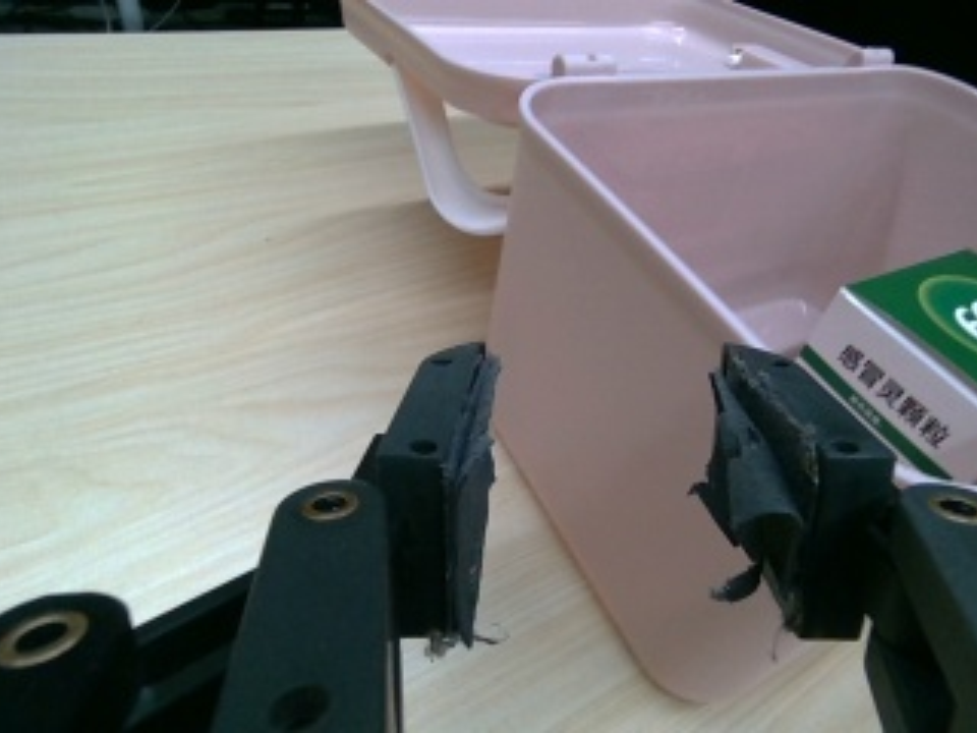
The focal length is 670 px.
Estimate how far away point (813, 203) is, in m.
0.305
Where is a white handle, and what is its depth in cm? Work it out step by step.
Pixel: (471, 206)
Endpoints: (400, 97), (491, 234)
Size in pixels = sqrt((491 - 400)^2 + (234 - 97)^2) = 164 px
Real size ≈ 6.2 cm
Distance = focal length * real size / size in pixels = 670 * 6.2 / 164 = 25.3 cm
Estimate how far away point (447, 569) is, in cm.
7.7
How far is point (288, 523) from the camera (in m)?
0.067
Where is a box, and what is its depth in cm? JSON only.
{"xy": [951, 355], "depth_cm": 21.8}
